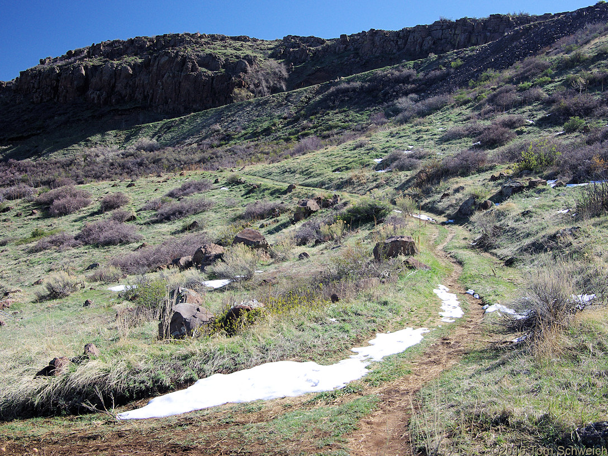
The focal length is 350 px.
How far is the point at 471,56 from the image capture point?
42719mm

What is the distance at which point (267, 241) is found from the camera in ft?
45.4

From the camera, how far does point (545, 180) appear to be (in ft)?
41.7

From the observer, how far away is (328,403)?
11.8ft

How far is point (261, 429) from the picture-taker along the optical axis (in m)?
3.12

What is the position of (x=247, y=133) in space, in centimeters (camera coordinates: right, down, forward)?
(-757, -1269, 4650)

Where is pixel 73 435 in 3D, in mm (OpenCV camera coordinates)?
(-2229, 2008, 3338)

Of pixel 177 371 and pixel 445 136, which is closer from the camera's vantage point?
pixel 177 371

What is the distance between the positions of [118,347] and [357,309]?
3.78 meters

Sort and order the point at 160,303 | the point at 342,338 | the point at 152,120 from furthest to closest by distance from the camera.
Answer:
the point at 152,120, the point at 160,303, the point at 342,338

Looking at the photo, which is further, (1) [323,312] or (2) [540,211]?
(2) [540,211]

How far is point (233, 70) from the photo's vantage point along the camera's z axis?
63781mm

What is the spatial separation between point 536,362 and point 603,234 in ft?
18.5

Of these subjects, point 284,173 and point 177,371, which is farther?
point 284,173

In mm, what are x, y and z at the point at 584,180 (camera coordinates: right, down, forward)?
(9453, -1608, 11617)

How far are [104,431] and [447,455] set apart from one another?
313cm

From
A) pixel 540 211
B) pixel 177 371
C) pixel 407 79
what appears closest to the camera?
pixel 177 371

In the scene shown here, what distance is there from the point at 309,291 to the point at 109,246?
14053 mm

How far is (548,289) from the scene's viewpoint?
453 cm

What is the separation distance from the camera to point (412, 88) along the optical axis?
42.6 m

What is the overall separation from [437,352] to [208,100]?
213 ft

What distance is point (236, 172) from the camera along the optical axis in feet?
101

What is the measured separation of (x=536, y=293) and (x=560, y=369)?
1.72 meters
